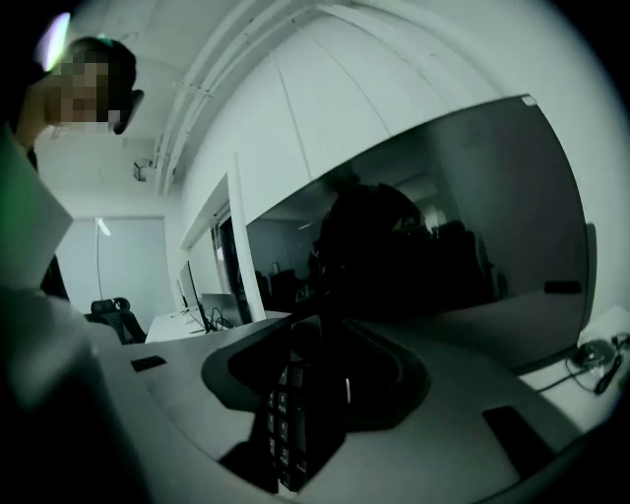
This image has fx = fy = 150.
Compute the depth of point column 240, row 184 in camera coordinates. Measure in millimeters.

784

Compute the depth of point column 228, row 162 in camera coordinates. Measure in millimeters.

839

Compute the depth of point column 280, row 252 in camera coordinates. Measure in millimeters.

304

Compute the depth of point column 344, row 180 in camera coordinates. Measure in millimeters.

208

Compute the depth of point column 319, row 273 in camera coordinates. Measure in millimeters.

249

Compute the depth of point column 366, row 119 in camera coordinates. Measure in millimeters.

384

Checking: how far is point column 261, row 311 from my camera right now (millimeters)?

722

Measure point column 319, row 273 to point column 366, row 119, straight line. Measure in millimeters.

503

